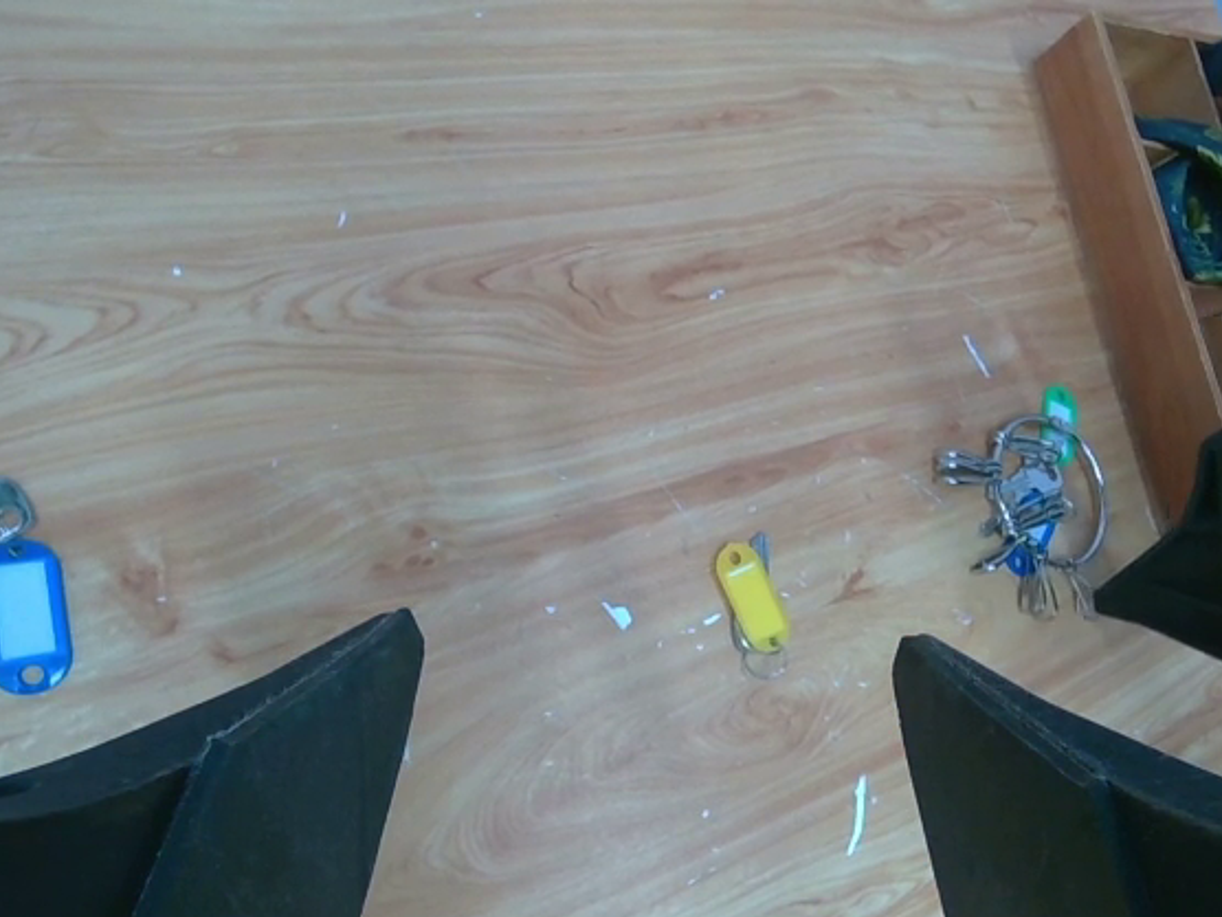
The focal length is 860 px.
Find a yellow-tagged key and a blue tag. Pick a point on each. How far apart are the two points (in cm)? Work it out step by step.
Yellow-tagged key: pixel (752, 594), depth ≈ 37.0 cm
Blue tag: pixel (29, 654), depth ≈ 26.5 cm
Gap in the image plane ≈ 23.7 cm
Depth gap = 37.0 - 26.5 = 10.5 cm
Distance = √(gap in the image plane² + depth gap²) = √(23.7² + 10.5²) = 25.9 cm
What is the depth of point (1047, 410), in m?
0.472
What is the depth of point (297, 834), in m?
0.102
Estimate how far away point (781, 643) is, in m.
0.371
